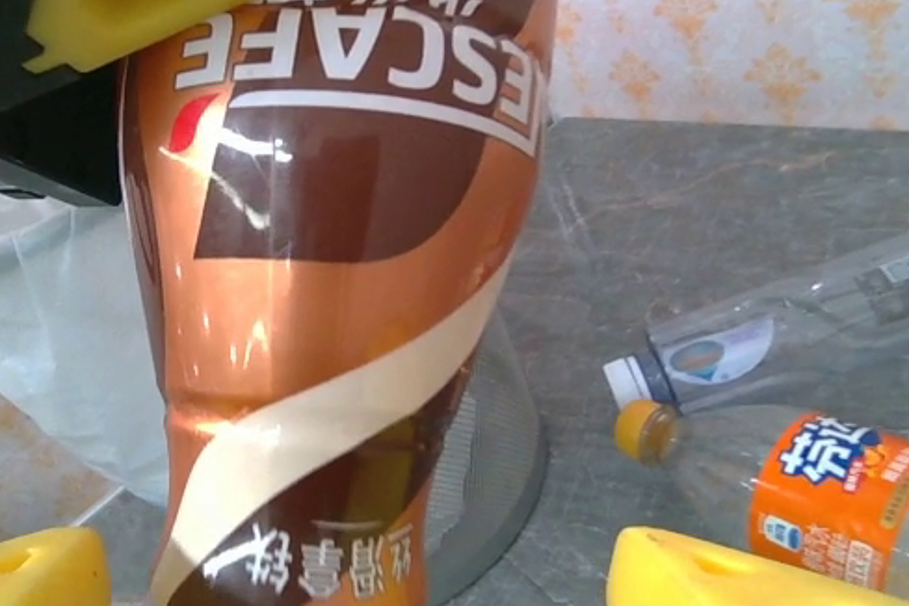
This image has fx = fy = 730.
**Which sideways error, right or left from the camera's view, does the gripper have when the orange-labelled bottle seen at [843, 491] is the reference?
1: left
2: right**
1

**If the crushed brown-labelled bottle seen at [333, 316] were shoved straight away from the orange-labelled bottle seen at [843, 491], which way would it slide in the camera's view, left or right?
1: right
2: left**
2

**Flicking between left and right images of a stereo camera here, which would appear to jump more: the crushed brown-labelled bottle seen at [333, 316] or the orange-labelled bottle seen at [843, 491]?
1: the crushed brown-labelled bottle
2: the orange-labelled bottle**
1

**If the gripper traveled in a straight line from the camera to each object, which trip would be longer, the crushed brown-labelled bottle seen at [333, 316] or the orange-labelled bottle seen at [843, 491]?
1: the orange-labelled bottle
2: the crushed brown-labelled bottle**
1

